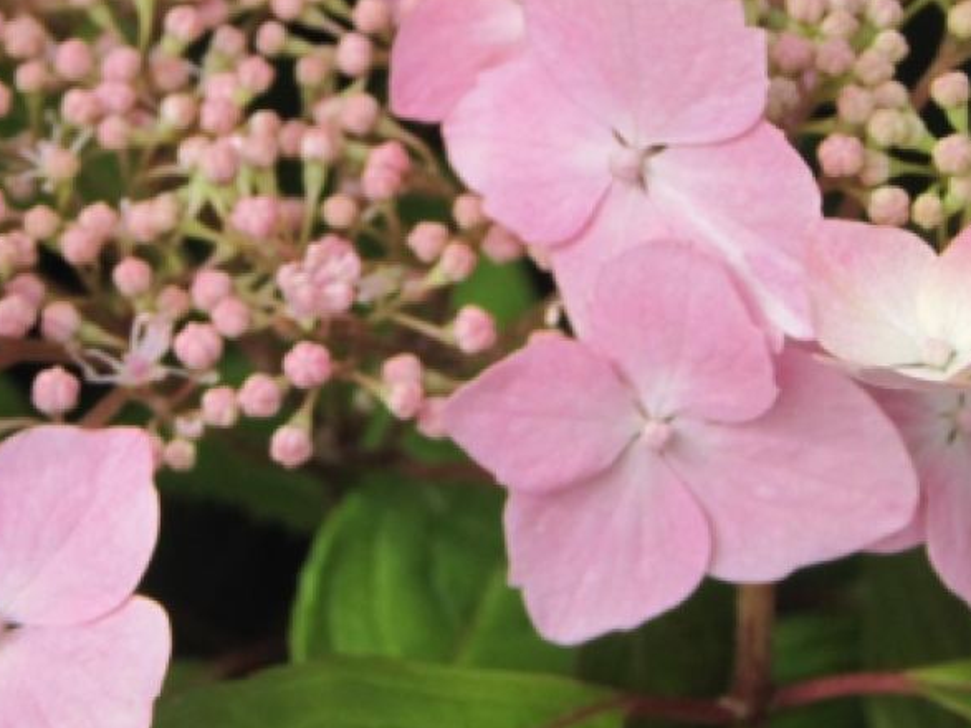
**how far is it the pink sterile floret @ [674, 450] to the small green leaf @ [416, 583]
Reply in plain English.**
Close to 3 inches.

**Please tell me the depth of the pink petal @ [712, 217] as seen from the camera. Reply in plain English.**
The depth is 9 inches.

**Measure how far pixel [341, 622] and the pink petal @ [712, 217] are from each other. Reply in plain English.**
3 inches

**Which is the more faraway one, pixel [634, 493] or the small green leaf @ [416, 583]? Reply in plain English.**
Probably the small green leaf @ [416, 583].

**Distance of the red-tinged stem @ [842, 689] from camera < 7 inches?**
No.

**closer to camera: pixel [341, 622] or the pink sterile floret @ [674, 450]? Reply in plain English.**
It looks like the pink sterile floret @ [674, 450] is nearer.

